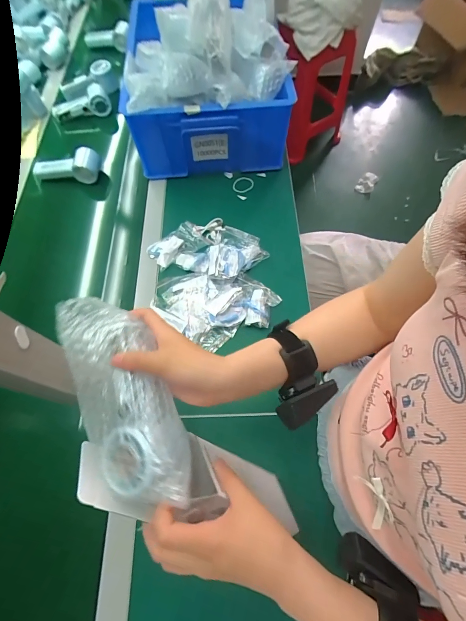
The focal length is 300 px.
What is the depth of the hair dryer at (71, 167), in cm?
71.5
